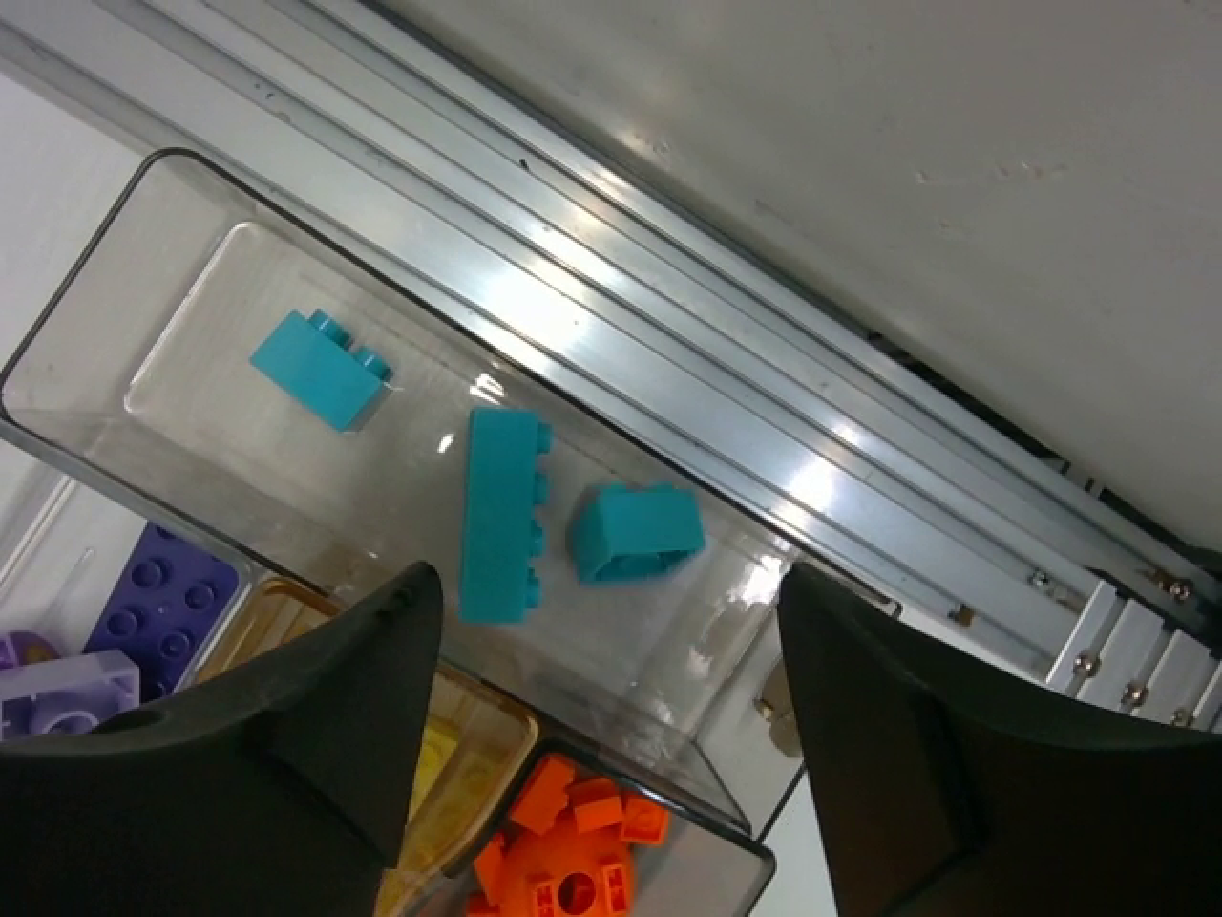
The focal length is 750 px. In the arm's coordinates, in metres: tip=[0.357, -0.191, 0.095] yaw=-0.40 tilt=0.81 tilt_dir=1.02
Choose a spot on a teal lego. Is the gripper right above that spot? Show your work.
Teal lego: pixel (503, 535)
Spot straight below the gripper: (562, 519)
Offset right in the picture ~ -0.020 m
Offset up in the picture ~ -0.001 m
Picture right, in the arm's axes = (cos(yaw), sin(yaw)) = (cos(-0.40), sin(-0.40)) = (0.921, -0.389)
Picture up, in the arm's axes = (-sin(yaw), cos(yaw)) = (0.389, 0.921)
Move = offset right * picture right + offset up * picture up = -0.020 * (0.921, -0.389) + (-0.001) * (0.389, 0.921) = (-0.019, 0.007) m
Target = tip + move = (0.357, -0.191) + (-0.019, 0.007) = (0.338, -0.184) m
Length of the move = sqrt((-0.019)**2 + 0.007**2) = 0.02025 m
Lined up (within 0.02 m)? 0.02025 >= 0.02, so no
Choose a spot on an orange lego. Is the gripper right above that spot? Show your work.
Orange lego: pixel (545, 797)
Spot straight below the gripper: (562, 519)
Offset right in the picture ~ -0.009 m
Offset up in the picture ~ -0.090 m
Picture right, in the arm's axes = (cos(yaw), sin(yaw)) = (cos(-0.40), sin(-0.40)) = (0.921, -0.389)
Picture up, in the arm's axes = (-sin(yaw), cos(yaw)) = (0.389, 0.921)
Move = offset right * picture right + offset up * picture up = -0.009 * (0.921, -0.389) + (-0.090) * (0.389, 0.921) = (-0.043, -0.079) m
Target = tip + move = (0.357, -0.191) + (-0.043, -0.079) = (0.314, -0.270) m
Length of the move = sqrt((-0.043)**2 + (-0.079)**2) = 0.090 m
Lined up (within 0.02 m)? 0.090 >= 0.02, so no
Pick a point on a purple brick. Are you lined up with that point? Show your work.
Purple brick: pixel (172, 593)
Spot straight below the gripper: (562, 519)
Offset right in the picture ~ -0.117 m
Offset up in the picture ~ -0.017 m
Picture right, in the arm's axes = (cos(yaw), sin(yaw)) = (cos(-0.40), sin(-0.40)) = (0.921, -0.389)
Picture up, in the arm's axes = (-sin(yaw), cos(yaw)) = (0.389, 0.921)
Move = offset right * picture right + offset up * picture up = -0.117 * (0.921, -0.389) + (-0.017) * (0.389, 0.921) = (-0.114, 0.030) m
Target = tip + move = (0.357, -0.191) + (-0.114, 0.030) = (0.243, -0.161) m
Length of the move = sqrt((-0.114)**2 + 0.030**2) = 0.118 m
Lined up (within 0.02 m)? 0.118 >= 0.02, so no
